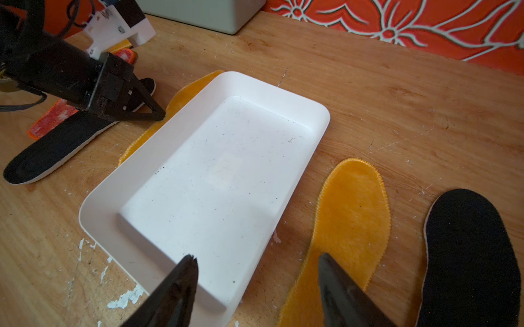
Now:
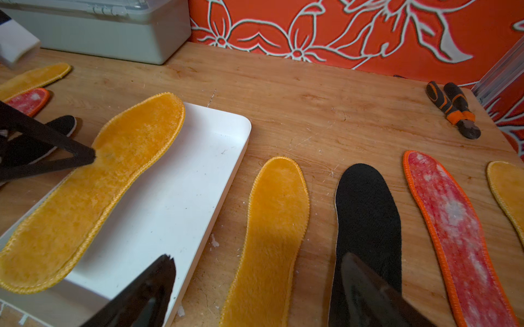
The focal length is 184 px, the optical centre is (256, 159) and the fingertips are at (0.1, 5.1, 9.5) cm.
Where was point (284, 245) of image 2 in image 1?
[356, 265]
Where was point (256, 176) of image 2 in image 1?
[327, 177]
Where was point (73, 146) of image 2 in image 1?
[155, 104]
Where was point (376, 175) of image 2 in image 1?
[487, 209]
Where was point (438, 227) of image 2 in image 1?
out of view
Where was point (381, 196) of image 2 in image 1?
[494, 240]
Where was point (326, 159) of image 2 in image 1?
[416, 174]
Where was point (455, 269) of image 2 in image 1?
out of view
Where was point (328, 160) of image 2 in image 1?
[419, 175]
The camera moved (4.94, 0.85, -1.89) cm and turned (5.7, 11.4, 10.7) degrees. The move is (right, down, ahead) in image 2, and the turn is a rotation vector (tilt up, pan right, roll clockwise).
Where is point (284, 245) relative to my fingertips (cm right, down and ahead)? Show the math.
Match in image 1: (356, 265)
Lens distortion: small
Corrected for the turn = (356, 265) rotated by (-5.7, -11.4, -10.7) degrees = (335, 262)
Disparity in x = 335 - 284 = 51 px
Pixels from centre = 335 - 256 = 79 px
Depth = (focal length × move right - pixels from centre × move ahead) / disparity = (184 × 4.94 - 79 × (-1.89)) / 51 = (908.96 - (-149.31)) / 51 = 1058.27 / 51 = 20.8 cm
Right of the camera ≈ 3.2 cm
Down from the camera ≈ 9.2 cm
Offset = (right, down, depth) - fingertips = (3.2, 9.2, 20.8) - (0.1, 5.1, 9.5) = (3.1, 4.1, 11.3) cm
Between the fingers? no
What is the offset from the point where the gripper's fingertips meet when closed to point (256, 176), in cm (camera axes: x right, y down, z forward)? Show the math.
Match in image 1: (327, 177)
Lens distortion: small
Corrected for the turn = (327, 177) rotated by (-5.7, -11.4, -10.7) degrees = (292, 184)
Disparity in x = 292 - 256 = 36 px
Pixels from centre = 292 - 256 = 36 px
Depth = (focal length × move right - pixels from centre × move ahead) / disparity = (184 × 4.94 - 36 × (-1.89)) / 36 = (908.96 - (-68.04)) / 36 = 977 / 36 = 27.1 cm
Right of the camera = (x - centre x) × depth / focal length = (256 - 256) × 27.1 / 184 = 0.0 cm
Down from the camera = (y - centre y) × depth / focal length = (176 - 159) × 27.1 / 184 = 2.5 cm
Offset = (right, down, depth) - fingertips = (0.0, 2.5, 27.1) - (0.1, 5.1, 9.5) = (-0.1, -2.6, 17.6) cm
Between the fingers? no
